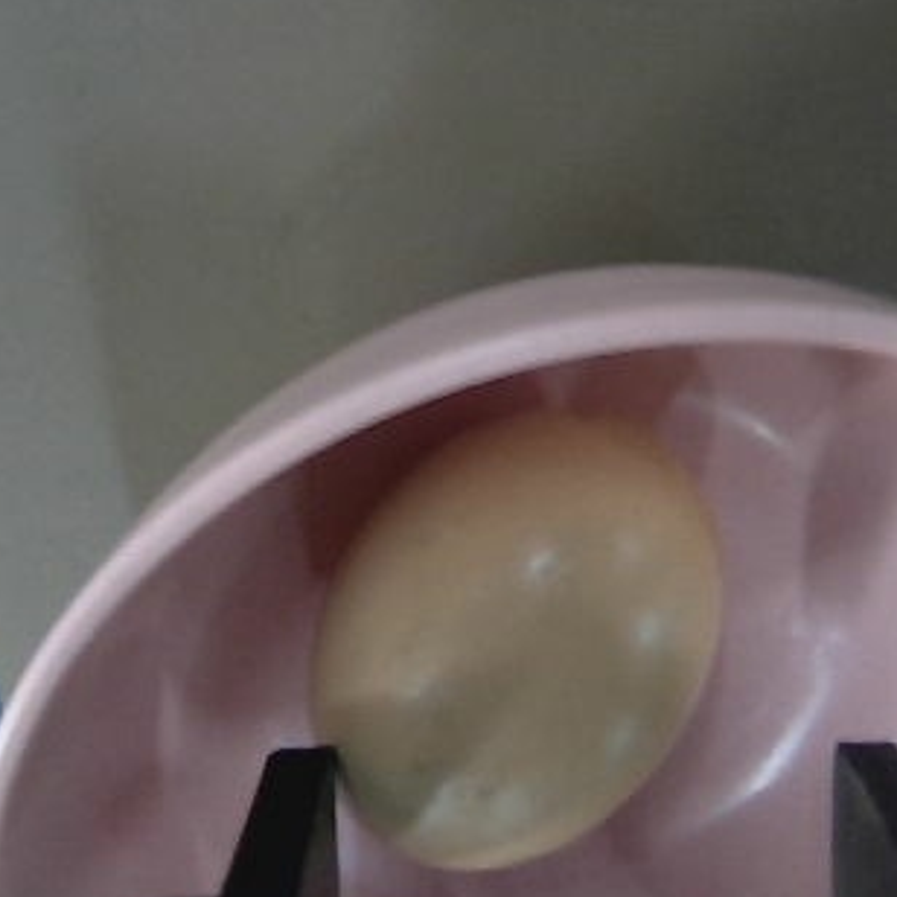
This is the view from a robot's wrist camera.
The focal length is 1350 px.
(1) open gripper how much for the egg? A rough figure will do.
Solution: 5 cm
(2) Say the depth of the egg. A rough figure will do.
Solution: 14 cm
